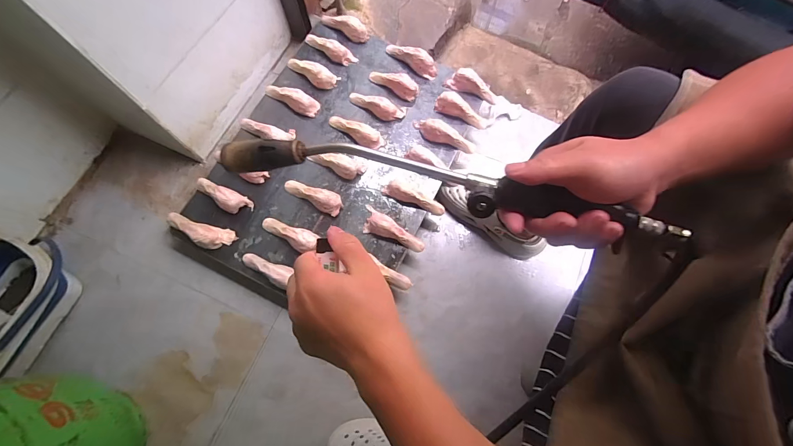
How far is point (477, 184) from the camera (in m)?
0.263
